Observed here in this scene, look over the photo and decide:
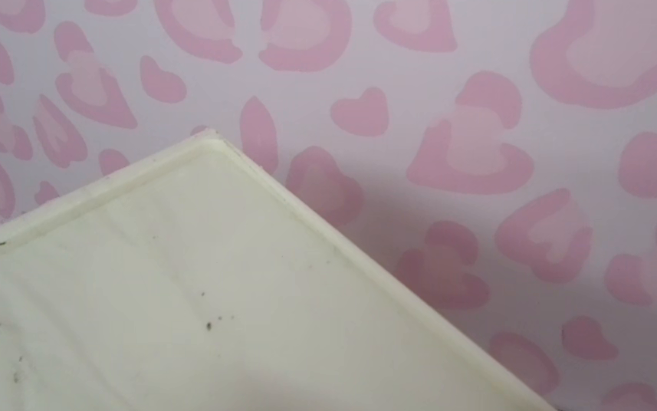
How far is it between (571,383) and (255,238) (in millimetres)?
284

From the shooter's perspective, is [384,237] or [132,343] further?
[384,237]

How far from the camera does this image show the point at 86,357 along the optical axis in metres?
0.15

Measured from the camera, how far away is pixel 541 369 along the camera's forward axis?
14.66 inches

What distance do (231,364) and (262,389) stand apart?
0.01m

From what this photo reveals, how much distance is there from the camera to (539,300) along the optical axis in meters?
0.34

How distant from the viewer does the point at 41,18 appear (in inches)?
14.16

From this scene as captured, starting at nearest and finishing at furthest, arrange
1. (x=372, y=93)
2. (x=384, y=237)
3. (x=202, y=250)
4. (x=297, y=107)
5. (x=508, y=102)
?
(x=202, y=250) < (x=508, y=102) < (x=372, y=93) < (x=297, y=107) < (x=384, y=237)

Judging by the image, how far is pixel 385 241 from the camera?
360 millimetres

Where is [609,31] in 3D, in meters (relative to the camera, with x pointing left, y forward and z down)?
(-0.131, 0.241, -0.077)

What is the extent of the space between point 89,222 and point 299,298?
3.15 inches

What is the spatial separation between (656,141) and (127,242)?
0.25 m

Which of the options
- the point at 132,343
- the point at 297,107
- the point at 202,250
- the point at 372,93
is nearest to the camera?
the point at 132,343

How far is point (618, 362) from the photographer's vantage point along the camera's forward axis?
1.137 ft

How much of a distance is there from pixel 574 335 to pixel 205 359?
273mm

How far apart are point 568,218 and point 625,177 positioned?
0.122 feet

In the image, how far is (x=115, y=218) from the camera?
0.613ft

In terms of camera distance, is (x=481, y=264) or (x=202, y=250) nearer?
(x=202, y=250)

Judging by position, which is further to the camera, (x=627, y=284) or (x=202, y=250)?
(x=627, y=284)

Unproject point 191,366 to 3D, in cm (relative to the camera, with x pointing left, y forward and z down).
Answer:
(4.2, 15.9, 4.5)

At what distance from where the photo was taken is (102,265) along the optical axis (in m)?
0.17

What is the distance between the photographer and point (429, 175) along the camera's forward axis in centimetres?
31.9

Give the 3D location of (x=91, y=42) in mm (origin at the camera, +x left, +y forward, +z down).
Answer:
(169, 356, -109)
